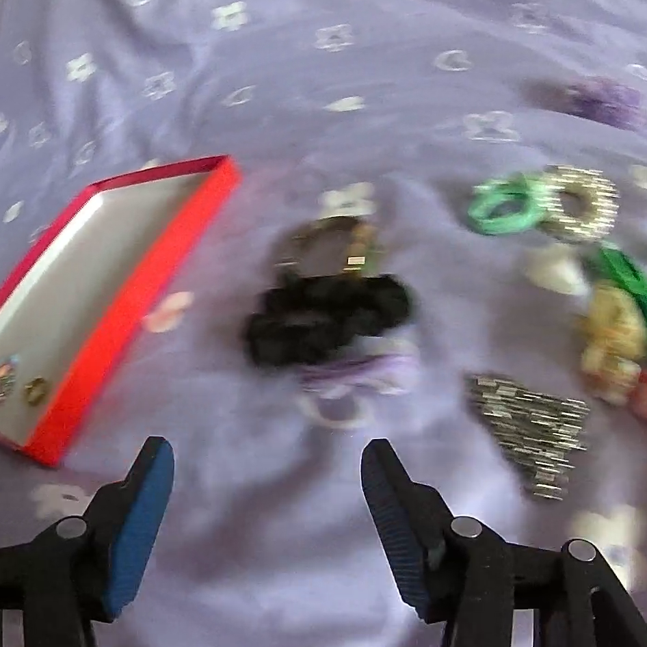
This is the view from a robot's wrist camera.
Measure the straight-line distance from the red-rimmed box @ column 66, row 314 to the black scrunchie @ column 313, row 317.
[A] 23.8 cm
[B] 68.8 cm
[C] 116.9 cm
[D] 40.5 cm
A
Say which is more distant from the camera: the black scrunchie or the red-rimmed box.
[A] the black scrunchie
[B] the red-rimmed box
B
Guess the length of the black scrunchie.
[A] 4.4 cm
[B] 8.3 cm
B
